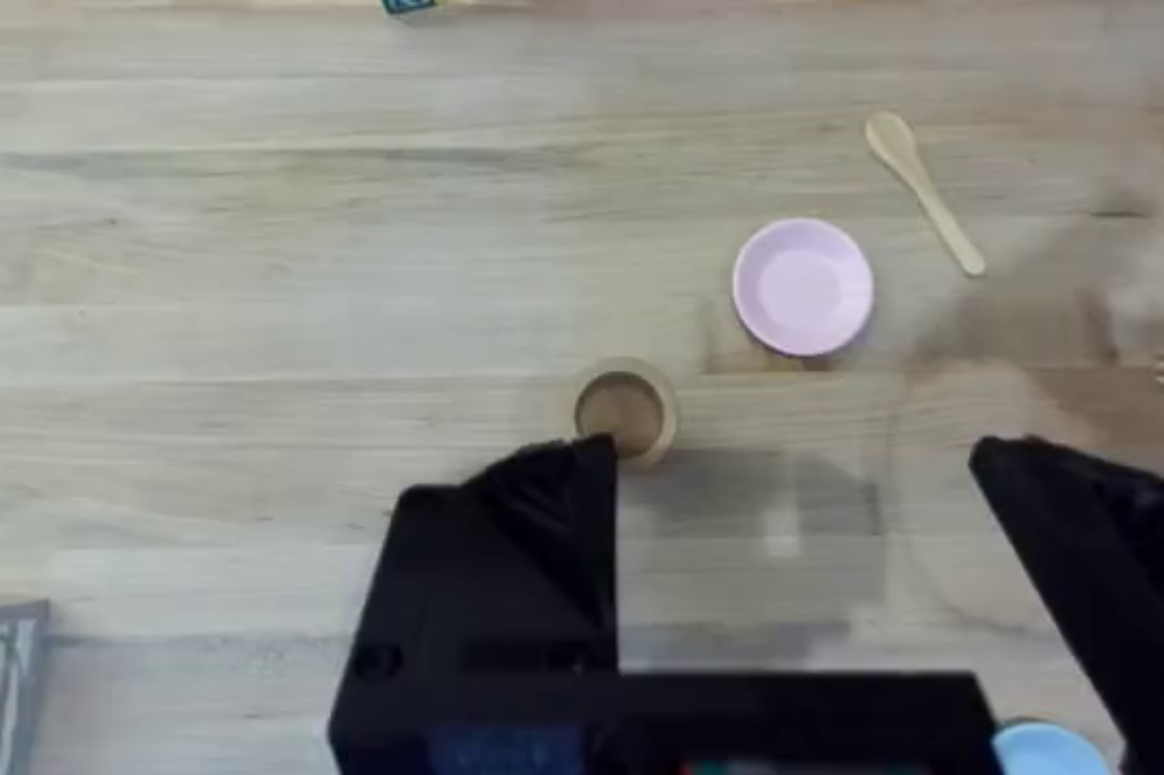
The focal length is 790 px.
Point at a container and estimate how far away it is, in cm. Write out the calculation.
Position in the image: (625, 411)
Edges: (584, 384), (675, 434)
Size in pixels = √((675 − 584)² + (434 − 384)²) = 104 px
True size ≈ 5.1 cm
Depth = focal length × true size ÷ size in pixels = 790 × 5.1 ÷ 104 = 38.7 cm
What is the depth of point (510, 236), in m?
0.455
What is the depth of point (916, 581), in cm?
43.0
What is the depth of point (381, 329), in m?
0.447
